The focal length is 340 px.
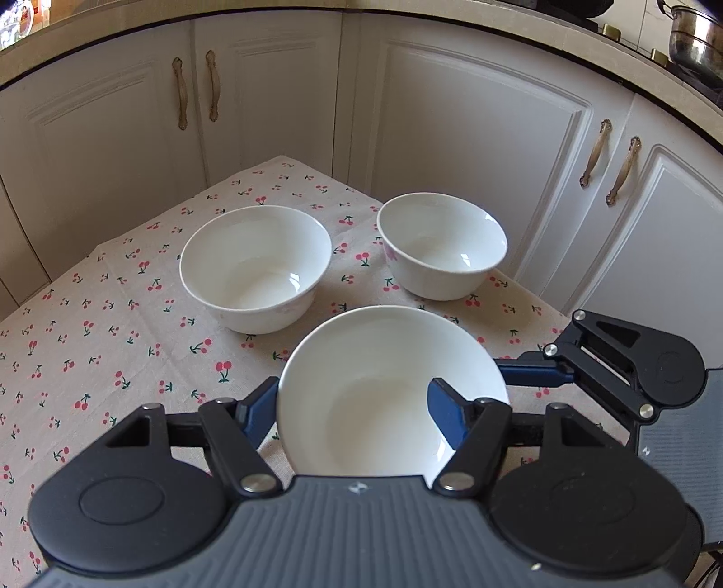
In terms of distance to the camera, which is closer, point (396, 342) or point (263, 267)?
point (396, 342)

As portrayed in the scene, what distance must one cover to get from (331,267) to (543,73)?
51.8cm

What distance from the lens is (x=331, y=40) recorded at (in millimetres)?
602

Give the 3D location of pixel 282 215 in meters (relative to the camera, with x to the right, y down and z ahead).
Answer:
(-0.061, -0.072, 0.263)

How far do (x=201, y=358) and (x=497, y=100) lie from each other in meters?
0.63

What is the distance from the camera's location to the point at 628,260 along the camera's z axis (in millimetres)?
483

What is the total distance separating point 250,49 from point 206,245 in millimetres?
508

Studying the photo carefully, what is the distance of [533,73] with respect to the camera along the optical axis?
42.7 cm

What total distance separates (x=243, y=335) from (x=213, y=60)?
52.2 centimetres

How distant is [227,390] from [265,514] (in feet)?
0.60

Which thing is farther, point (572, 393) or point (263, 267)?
point (263, 267)

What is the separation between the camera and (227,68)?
476 millimetres

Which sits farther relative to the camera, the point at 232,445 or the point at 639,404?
the point at 639,404

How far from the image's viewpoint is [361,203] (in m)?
0.37

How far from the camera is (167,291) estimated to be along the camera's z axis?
0.868 ft

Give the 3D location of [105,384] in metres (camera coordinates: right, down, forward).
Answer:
(-0.194, 0.062, 0.200)

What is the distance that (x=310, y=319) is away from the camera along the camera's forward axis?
257 millimetres

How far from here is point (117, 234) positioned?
0.50m

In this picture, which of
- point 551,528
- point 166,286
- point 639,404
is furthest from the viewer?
point 166,286

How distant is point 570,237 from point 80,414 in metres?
0.76

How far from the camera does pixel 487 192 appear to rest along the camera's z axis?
2.115ft

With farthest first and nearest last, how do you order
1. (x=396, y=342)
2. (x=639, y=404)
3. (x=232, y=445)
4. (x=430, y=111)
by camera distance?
(x=430, y=111)
(x=396, y=342)
(x=639, y=404)
(x=232, y=445)

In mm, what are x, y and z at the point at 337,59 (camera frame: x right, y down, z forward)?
(-49, -588, 654)
